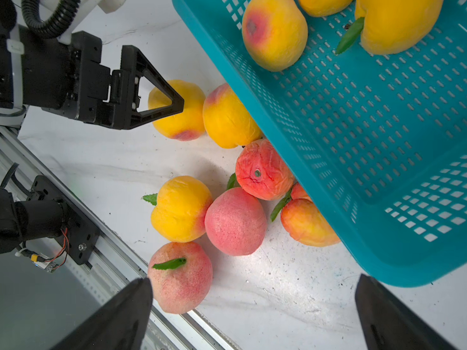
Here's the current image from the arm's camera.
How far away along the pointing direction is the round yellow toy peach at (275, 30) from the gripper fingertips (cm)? 20.9 cm.
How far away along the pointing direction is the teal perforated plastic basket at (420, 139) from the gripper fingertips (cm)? 16.6 cm.
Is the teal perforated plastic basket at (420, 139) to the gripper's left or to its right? Right.
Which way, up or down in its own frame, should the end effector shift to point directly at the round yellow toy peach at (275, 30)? Up.
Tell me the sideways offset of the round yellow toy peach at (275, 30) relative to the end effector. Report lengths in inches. Right: 0.9 in.
